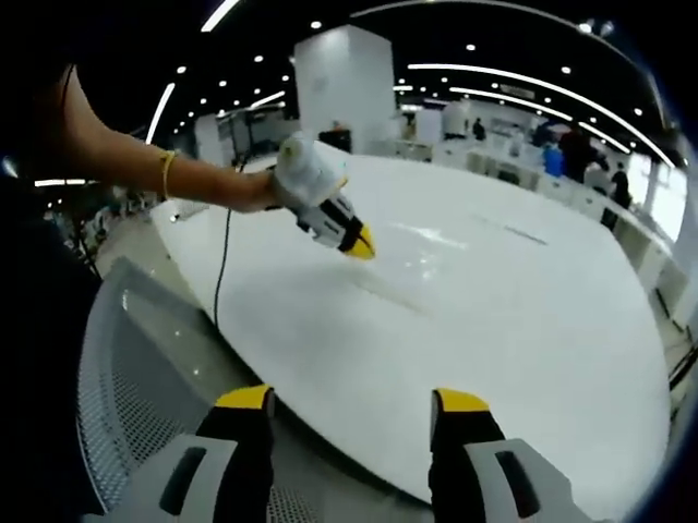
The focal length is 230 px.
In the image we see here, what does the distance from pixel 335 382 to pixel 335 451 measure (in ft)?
0.241

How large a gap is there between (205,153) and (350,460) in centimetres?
514.0

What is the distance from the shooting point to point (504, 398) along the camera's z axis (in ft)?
0.594

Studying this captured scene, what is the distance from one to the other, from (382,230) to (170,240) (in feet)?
2.004

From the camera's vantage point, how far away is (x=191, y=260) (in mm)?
429

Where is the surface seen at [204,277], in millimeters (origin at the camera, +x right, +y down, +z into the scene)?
(-275, -1, 377)

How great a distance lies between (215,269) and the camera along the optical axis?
395mm

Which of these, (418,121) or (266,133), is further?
(266,133)

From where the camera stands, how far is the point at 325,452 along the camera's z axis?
167mm

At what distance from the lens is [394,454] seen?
15.7 centimetres

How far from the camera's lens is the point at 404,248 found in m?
0.411

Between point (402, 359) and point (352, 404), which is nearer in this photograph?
point (352, 404)

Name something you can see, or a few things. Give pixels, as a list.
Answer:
- mesh chair (142, 392)

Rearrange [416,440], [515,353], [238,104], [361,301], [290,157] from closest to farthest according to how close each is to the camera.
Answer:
[416,440], [290,157], [515,353], [361,301], [238,104]

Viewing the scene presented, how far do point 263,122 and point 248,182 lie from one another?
4.884 meters

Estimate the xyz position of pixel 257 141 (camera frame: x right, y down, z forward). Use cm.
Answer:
(-189.0, -282.3, 388.6)

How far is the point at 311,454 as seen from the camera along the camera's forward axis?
165 millimetres

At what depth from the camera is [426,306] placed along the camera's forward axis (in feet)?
0.975
